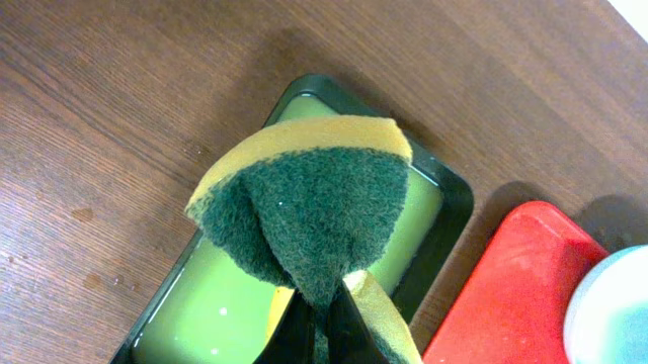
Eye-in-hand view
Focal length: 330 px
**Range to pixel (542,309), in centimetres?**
35.8 centimetres

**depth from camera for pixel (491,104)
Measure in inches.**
13.2 inches

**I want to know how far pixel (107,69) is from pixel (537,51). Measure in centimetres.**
40.9 centimetres

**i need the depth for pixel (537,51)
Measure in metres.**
0.350 metres

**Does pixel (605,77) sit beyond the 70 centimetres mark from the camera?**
no

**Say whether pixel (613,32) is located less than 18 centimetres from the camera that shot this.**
no

